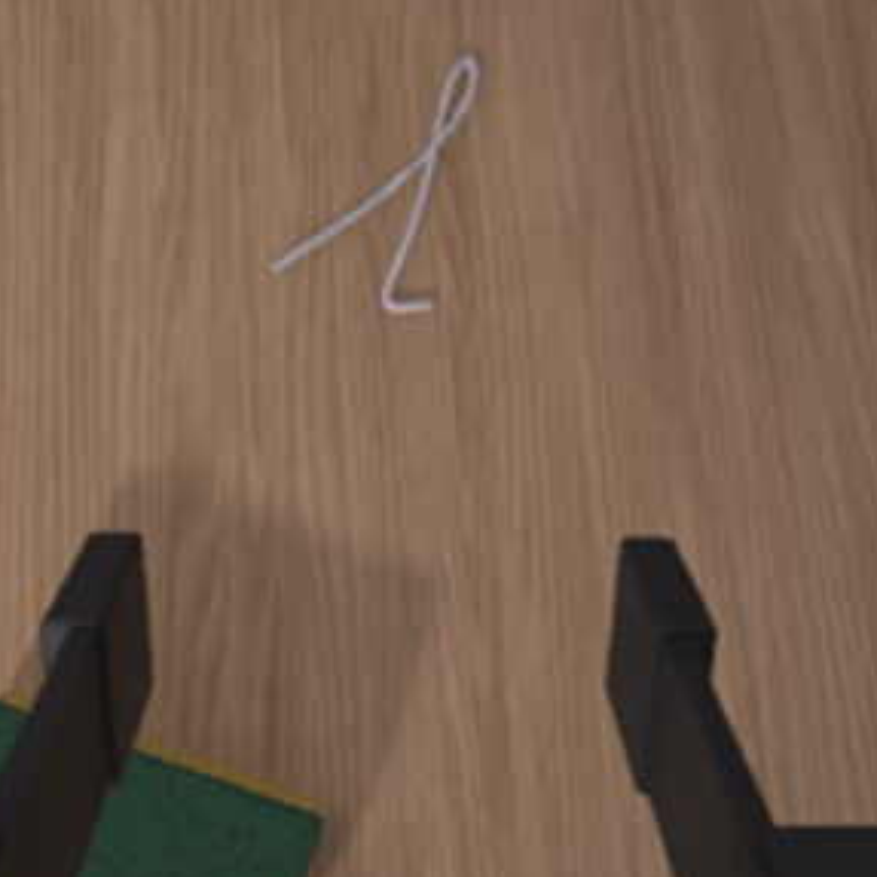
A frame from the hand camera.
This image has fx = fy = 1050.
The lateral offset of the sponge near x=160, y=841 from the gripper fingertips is 6.8 cm left.
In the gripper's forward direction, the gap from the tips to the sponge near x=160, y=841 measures 11.8 cm.
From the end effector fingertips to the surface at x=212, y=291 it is 26.3 cm.
